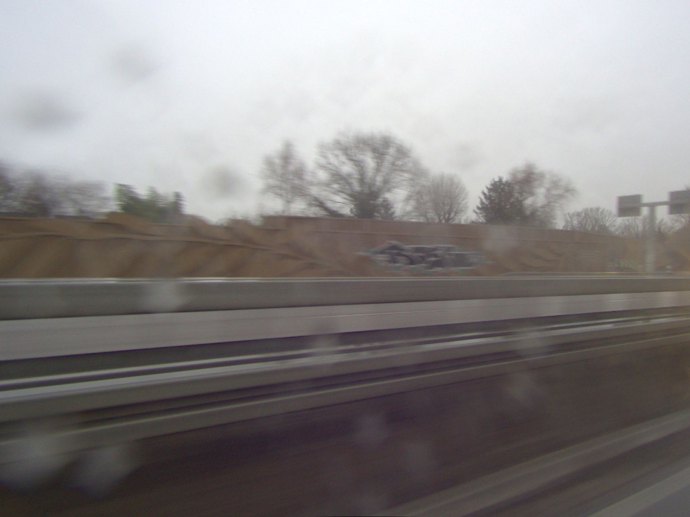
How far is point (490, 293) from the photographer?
3985 mm

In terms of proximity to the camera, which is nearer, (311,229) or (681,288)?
(681,288)

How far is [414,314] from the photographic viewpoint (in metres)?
3.70

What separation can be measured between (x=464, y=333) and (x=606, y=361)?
9.43ft

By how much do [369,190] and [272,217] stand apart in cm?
1199

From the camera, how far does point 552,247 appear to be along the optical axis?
103 ft

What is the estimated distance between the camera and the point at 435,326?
437 cm

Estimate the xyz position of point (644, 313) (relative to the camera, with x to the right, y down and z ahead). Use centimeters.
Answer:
(412, 72, 562)

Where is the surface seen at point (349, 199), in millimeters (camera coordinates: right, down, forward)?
(577, -6097, 45551)

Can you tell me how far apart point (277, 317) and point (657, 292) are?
513cm

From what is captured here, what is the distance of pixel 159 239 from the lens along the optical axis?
22648 mm

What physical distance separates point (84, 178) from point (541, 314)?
4995 centimetres

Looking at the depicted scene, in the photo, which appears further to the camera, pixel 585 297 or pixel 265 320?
pixel 585 297

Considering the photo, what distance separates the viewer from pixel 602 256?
109ft

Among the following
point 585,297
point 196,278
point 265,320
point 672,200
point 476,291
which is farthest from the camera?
point 672,200

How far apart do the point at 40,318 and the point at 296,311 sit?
55.7 inches

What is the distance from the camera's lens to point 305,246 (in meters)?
25.1

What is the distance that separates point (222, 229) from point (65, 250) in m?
7.28

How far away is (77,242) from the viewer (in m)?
21.6

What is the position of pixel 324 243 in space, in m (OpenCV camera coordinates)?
(-1.18, -0.89, 25.57)

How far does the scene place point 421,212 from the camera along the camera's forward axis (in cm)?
4291

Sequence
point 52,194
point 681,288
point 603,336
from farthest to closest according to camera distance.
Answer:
point 52,194 → point 681,288 → point 603,336

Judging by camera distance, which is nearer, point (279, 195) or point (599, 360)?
point (599, 360)
